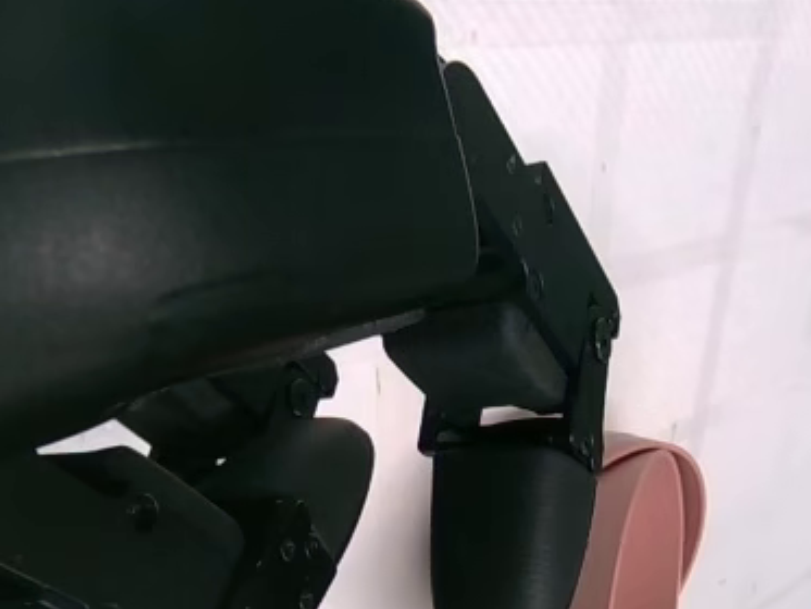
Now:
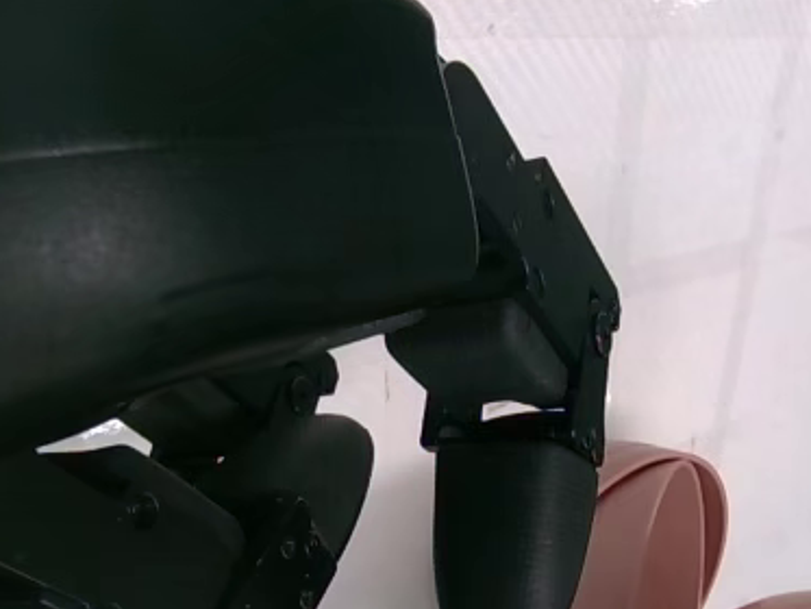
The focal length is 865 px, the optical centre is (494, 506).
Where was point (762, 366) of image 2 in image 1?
[740, 353]
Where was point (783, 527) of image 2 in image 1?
[763, 507]
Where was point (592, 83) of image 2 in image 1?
[572, 87]
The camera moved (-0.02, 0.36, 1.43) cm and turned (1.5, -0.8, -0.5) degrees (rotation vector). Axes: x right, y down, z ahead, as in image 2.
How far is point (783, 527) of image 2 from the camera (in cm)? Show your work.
Match in image 1: (763, 507)
Lens distortion: small
With the camera's turn undone = (763, 507) rotated by (-1.5, 0.8, 0.5) degrees = (776, 532)
Shift in x = 776 - 783 = -7 px, too small to triangulate
Estimated depth ≈ 52.4 cm
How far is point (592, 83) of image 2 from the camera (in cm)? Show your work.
Match in image 1: (572, 87)
Lens distortion: small
With the camera's turn undone = (572, 87) rotated by (-1.5, 0.8, 0.5) degrees = (587, 115)
Shift in y = 115 - 83 = 32 px
Pixels from centre = 115 - 506 = -391 px
Depth = (focal length × move down - pixels from centre × move ahead) / shift = (865 × 0.36 - (-391) × 1.43) / 32 = (311.4 - (-559.13)) / 32 = 870.53 / 32 = 27.2 cm
